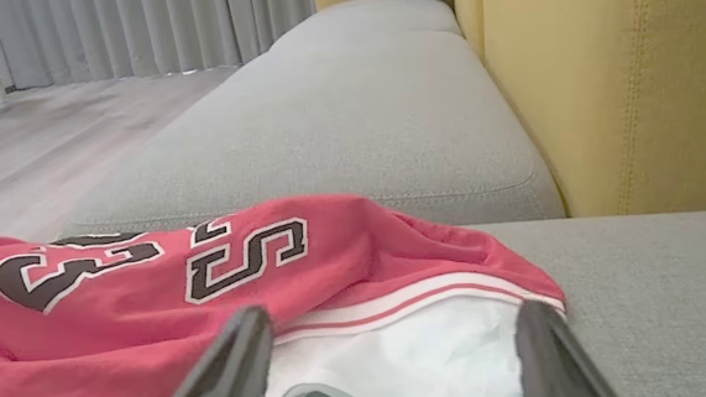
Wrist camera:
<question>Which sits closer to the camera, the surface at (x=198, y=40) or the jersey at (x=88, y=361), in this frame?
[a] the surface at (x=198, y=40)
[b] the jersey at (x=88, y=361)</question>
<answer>[b] the jersey at (x=88, y=361)</answer>
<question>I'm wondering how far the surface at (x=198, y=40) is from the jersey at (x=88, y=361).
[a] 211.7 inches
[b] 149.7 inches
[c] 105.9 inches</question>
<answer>[b] 149.7 inches</answer>
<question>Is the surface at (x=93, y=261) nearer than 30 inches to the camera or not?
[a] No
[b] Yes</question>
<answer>[b] Yes</answer>
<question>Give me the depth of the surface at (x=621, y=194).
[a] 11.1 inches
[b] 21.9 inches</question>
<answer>[b] 21.9 inches</answer>
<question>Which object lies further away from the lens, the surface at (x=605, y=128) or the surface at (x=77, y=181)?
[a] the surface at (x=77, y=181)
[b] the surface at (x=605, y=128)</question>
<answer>[a] the surface at (x=77, y=181)</answer>
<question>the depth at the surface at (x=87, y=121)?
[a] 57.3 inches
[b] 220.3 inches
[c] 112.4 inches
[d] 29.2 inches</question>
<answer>[c] 112.4 inches</answer>
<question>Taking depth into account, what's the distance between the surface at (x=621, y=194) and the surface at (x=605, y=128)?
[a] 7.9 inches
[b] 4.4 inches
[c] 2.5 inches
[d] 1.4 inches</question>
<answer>[c] 2.5 inches</answer>
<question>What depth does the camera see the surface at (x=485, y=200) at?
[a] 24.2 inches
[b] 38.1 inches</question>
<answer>[a] 24.2 inches</answer>
